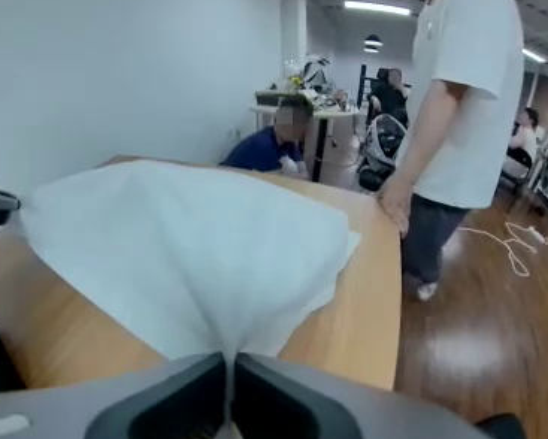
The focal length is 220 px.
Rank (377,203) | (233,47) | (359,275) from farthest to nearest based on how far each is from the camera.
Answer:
(233,47) > (377,203) > (359,275)

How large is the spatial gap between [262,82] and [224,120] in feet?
3.721

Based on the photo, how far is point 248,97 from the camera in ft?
9.072

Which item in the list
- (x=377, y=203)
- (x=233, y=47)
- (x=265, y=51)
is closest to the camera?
(x=377, y=203)

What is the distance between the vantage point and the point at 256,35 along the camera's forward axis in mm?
2517

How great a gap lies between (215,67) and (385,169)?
1820mm

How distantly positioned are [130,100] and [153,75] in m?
0.285

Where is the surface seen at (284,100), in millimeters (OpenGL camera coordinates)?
(77, 699, -1275)

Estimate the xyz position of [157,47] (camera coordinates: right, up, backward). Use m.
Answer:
(-0.778, 1.290, -1.296)

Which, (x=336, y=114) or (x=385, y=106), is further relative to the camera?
(x=385, y=106)

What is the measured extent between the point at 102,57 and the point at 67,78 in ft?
0.878

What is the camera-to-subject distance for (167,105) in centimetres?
156.1

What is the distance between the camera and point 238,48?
7.376 ft

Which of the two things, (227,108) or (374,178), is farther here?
(227,108)

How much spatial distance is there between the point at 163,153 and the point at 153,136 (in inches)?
6.89

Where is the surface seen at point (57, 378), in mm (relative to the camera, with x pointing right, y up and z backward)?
(-329, -247, -196)

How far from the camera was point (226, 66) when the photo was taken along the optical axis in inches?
84.49

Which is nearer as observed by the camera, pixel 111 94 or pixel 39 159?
pixel 39 159

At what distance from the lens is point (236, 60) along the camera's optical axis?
90.21 inches

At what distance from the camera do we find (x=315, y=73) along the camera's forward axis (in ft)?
9.274

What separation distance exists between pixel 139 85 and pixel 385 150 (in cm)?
174.3

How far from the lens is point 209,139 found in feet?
7.273

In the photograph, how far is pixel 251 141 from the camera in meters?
1.370
